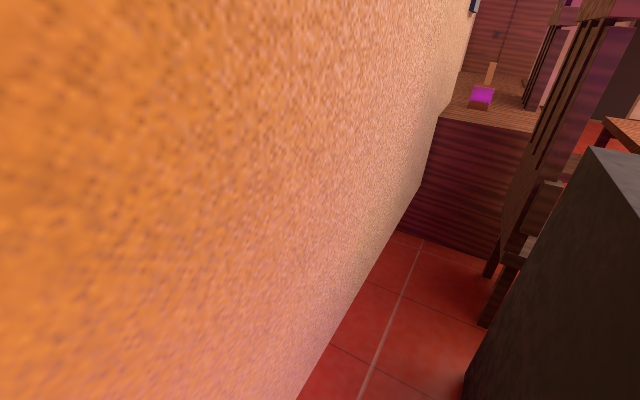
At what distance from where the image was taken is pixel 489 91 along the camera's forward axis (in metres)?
1.85

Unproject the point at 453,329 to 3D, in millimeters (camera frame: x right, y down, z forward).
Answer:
(667, 647, 1505)

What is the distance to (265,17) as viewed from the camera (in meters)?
0.30

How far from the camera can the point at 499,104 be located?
2.11m

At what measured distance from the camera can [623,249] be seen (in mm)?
487

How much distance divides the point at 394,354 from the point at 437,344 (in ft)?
0.74

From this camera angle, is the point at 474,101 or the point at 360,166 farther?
the point at 474,101

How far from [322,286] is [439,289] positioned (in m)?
1.25

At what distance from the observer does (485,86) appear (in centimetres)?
187.7

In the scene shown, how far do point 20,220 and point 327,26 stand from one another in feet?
1.26

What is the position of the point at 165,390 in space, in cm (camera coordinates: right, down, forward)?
(-17.0, 21.0, 33.2)

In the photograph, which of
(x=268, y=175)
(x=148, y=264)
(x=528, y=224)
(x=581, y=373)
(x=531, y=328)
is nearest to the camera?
(x=148, y=264)

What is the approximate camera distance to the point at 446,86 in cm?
167.0

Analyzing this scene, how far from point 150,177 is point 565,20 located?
2332 mm

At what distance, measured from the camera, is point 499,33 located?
335.0 cm

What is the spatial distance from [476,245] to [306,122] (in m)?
1.89

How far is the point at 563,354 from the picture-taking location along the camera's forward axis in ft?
1.84

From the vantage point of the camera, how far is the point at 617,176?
612 millimetres

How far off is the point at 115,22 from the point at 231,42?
0.333 feet

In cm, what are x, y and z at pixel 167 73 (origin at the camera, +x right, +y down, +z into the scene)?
(-11.5, -9.5, 22.7)

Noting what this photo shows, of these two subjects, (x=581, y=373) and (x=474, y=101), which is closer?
(x=581, y=373)

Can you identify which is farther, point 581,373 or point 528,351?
point 528,351

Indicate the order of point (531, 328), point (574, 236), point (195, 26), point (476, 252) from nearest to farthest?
1. point (195, 26)
2. point (574, 236)
3. point (531, 328)
4. point (476, 252)
